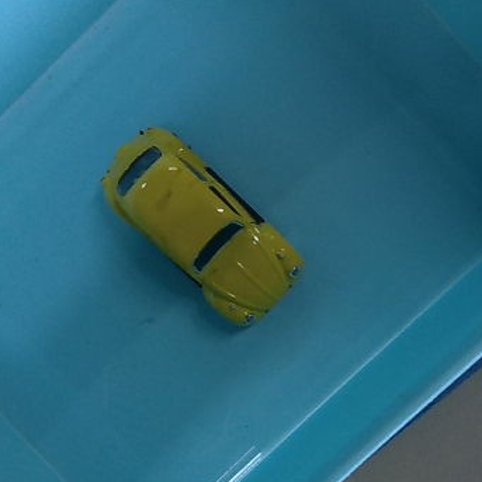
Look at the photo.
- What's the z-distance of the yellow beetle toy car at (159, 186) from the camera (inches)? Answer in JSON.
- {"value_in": 11.6}
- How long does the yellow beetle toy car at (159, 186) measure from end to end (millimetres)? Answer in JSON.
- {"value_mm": 105}
